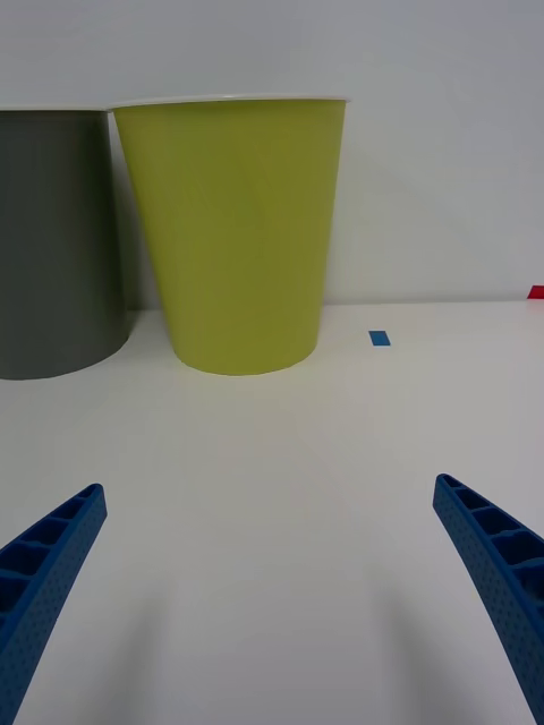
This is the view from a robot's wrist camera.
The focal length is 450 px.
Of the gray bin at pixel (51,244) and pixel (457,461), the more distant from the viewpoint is the gray bin at pixel (51,244).
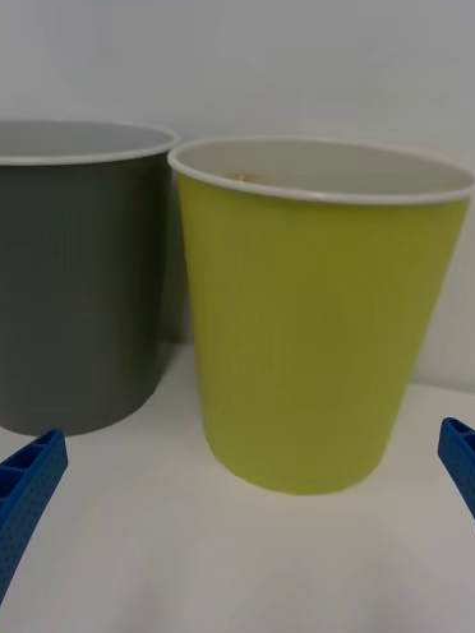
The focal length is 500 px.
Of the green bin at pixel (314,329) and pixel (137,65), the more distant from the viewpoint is pixel (137,65).
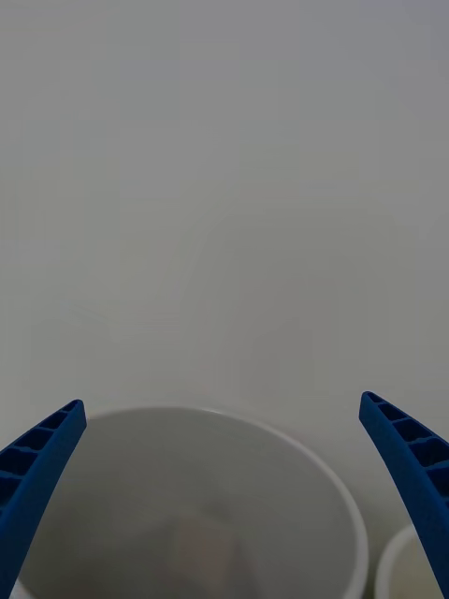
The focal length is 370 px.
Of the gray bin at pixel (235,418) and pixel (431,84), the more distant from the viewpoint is the gray bin at pixel (235,418).
